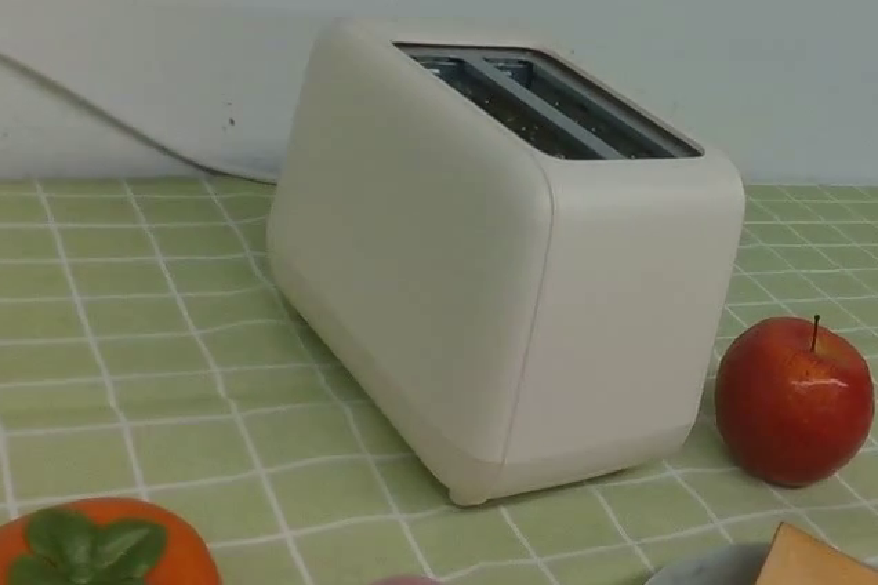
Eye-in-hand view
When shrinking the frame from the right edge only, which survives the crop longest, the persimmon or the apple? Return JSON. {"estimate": "the persimmon"}
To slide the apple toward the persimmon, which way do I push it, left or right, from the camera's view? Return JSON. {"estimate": "left"}
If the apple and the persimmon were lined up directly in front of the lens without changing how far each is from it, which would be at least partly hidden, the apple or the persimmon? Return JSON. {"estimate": "the apple"}
